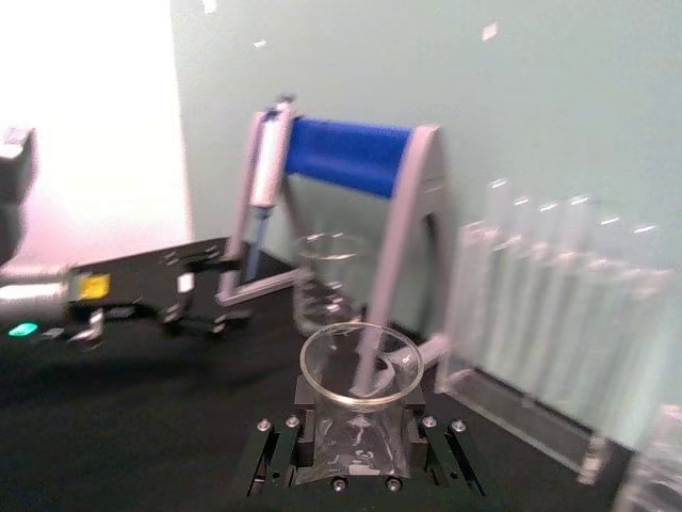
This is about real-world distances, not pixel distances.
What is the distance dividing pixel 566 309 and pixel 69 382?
51.3cm

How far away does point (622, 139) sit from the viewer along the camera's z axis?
33.6cm

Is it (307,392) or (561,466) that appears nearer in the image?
(307,392)

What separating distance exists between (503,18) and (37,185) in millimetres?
960

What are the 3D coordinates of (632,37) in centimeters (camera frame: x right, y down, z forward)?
(22.4, -16.6, 31.6)

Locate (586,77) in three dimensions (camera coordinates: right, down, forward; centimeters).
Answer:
(20.6, -14.9, 34.5)

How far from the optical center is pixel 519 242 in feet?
1.201

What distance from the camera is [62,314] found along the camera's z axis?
13.56 inches

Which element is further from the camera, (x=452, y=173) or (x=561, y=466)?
(x=452, y=173)

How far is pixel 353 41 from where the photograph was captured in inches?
20.94

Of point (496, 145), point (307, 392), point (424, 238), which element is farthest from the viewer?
point (424, 238)

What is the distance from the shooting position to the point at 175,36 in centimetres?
92.5

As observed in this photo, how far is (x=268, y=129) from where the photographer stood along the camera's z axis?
0.511 metres

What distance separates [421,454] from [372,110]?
47.2 cm

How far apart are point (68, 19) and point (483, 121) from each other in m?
0.868

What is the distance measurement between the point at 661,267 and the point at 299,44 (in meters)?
0.529

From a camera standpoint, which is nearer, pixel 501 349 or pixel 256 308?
pixel 501 349

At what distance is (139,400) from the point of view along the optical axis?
0.423 m

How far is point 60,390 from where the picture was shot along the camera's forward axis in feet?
1.417

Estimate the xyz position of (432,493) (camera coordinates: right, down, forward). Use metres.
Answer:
(0.023, 0.057, 0.100)

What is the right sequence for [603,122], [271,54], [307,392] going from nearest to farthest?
1. [307,392]
2. [603,122]
3. [271,54]

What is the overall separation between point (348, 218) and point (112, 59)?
68.2 centimetres

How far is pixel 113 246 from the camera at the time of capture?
3.412 ft
